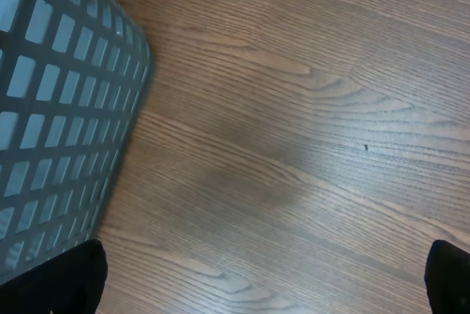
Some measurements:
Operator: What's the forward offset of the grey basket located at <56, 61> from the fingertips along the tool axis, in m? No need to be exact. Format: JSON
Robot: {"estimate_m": 0.15}
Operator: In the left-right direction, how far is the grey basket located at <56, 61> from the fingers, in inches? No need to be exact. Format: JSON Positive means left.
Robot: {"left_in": 6}
